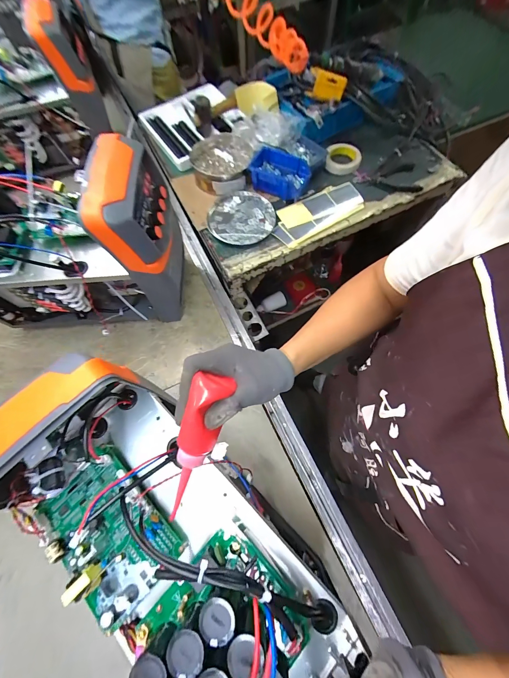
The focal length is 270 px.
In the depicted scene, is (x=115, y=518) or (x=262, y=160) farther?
(x=262, y=160)

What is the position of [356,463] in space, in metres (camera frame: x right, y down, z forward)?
(0.147, 0.179, 0.393)

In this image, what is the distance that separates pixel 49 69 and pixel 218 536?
1136 mm

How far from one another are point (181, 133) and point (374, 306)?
3.190ft

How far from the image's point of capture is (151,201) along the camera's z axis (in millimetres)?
497

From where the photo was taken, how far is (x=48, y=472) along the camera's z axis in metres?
0.303

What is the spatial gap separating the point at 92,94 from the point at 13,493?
98.8cm

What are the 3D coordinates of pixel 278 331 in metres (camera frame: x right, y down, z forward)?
(0.098, -0.031, 1.126)

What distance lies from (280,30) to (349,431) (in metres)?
1.198

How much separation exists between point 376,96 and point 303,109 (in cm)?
25.6

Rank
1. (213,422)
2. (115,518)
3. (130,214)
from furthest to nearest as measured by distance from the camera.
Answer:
(130,214), (115,518), (213,422)

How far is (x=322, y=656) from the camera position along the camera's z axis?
0.295 meters

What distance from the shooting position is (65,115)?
0.852 m

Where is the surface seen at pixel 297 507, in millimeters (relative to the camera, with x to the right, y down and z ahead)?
(84, 327, 529)

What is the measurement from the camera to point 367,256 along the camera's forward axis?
1.151m

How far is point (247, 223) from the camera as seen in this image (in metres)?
0.784

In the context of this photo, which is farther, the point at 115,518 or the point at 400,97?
the point at 400,97

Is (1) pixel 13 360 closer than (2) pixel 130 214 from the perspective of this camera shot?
No

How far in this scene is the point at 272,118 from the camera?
87.4cm

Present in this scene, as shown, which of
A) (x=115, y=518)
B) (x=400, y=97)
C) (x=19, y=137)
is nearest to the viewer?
(x=115, y=518)

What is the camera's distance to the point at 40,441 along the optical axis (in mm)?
269

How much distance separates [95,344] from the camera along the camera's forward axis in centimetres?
66.9

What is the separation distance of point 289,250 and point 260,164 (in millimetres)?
319
